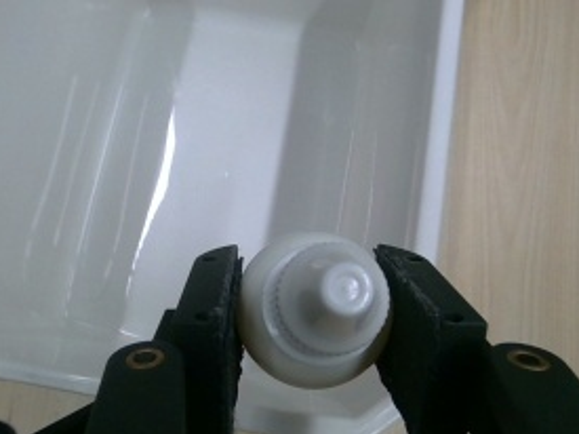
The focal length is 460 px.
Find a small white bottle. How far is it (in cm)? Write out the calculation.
Position in the image: (314, 317)
Endpoints: (241, 310), (388, 310)
Size in the image = 388 - 241 = 147 px
Real size: about 2.8 cm
Depth = focal length * real size / size in the image = 460 * 2.8 / 147 = 8.8 cm
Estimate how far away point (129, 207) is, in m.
0.276
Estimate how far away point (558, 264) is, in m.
0.272
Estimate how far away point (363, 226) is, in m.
0.276
